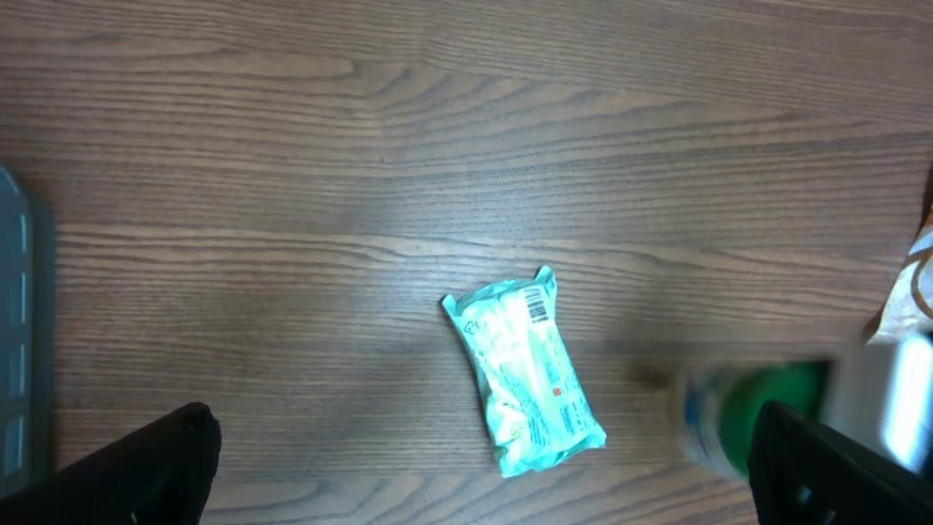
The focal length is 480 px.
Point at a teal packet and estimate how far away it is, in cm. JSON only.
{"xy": [543, 423], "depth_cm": 30.9}
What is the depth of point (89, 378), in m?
0.29
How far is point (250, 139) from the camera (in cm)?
31.3
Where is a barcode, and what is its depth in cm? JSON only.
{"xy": [532, 292], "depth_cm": 32.1}
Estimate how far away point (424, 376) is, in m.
0.33
